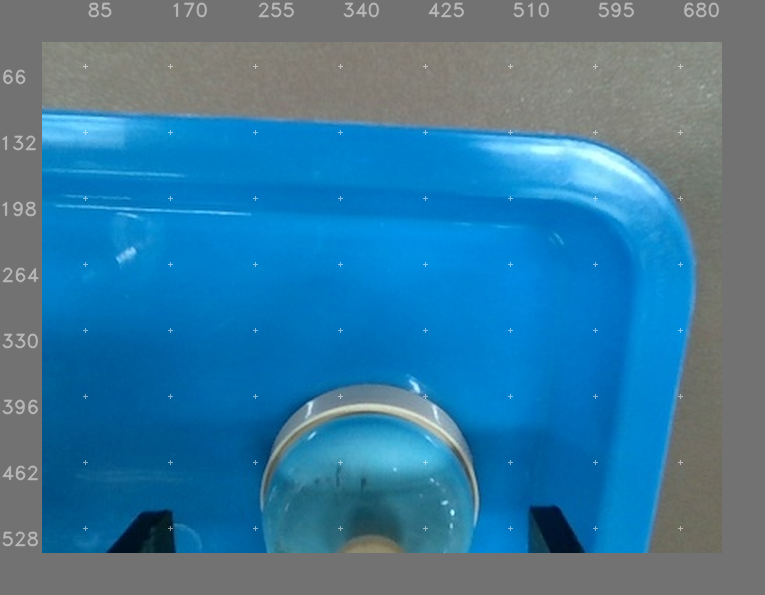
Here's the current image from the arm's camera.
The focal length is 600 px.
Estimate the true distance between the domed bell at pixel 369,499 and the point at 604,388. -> ~66 millimeters
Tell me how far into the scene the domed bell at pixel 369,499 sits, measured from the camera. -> ~151 millimeters
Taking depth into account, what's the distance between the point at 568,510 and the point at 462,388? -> ~46 millimeters
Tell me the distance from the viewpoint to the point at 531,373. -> ~177 millimeters
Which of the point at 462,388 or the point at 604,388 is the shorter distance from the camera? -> The point at 604,388
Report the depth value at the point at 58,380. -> ~180 millimeters
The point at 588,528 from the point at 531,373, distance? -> ~45 millimeters
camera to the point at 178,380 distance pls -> ~180 millimeters
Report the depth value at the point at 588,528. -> ~162 millimeters
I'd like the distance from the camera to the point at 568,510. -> ~171 millimeters
